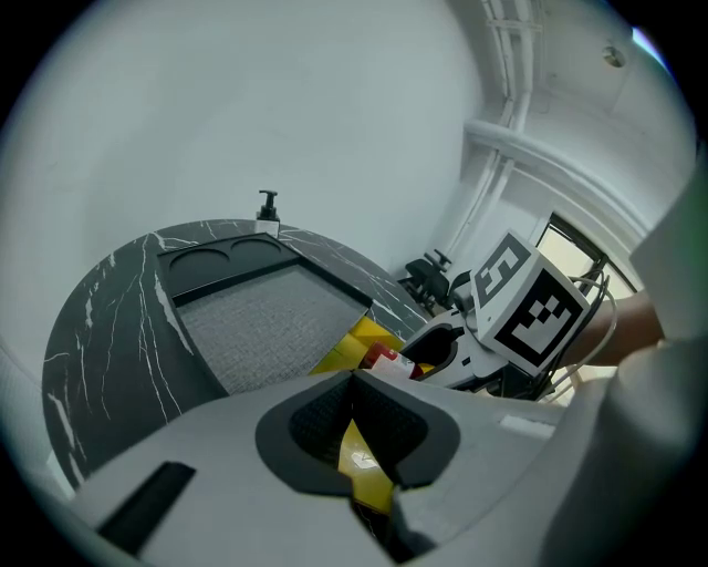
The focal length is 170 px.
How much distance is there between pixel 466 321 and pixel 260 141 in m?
0.790

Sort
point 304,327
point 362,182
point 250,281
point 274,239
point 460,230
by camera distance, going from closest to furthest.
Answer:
1. point 304,327
2. point 250,281
3. point 274,239
4. point 362,182
5. point 460,230

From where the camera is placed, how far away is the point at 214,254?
0.673ft

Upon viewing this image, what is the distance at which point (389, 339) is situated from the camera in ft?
0.788

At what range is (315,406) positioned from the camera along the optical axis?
6.4 centimetres

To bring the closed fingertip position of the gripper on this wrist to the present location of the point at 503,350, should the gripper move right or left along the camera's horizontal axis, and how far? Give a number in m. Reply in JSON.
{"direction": "right", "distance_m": 0.095}

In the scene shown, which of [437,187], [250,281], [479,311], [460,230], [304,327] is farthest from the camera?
[460,230]

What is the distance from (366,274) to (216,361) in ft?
1.405

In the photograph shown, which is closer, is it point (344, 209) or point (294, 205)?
point (294, 205)

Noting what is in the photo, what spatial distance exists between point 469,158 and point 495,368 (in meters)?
2.395

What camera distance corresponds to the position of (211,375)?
8.9 centimetres

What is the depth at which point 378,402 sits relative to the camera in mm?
73

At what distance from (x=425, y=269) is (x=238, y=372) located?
1.726 m

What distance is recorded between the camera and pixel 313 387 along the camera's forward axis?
0.248 ft

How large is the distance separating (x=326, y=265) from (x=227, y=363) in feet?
1.209

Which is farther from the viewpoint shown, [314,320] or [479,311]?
[314,320]

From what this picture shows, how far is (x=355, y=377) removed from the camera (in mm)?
98

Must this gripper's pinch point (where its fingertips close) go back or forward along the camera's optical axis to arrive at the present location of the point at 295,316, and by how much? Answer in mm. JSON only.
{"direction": "forward", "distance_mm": 80}

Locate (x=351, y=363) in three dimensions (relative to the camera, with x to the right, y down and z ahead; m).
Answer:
(-0.002, 0.114, 0.225)

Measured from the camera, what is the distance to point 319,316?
20.2cm

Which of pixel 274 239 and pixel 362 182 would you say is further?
pixel 362 182

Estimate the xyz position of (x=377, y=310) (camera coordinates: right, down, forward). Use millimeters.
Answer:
(56, 59, 367)

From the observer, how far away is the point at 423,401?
0.197 ft

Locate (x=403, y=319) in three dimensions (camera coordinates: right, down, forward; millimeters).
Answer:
(116, 82, 372)

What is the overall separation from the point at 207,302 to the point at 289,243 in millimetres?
386

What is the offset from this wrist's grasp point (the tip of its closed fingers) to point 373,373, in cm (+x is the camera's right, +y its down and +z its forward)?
(0.5, 0.4, -1.1)

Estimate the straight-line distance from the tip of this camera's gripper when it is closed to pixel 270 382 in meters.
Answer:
0.082
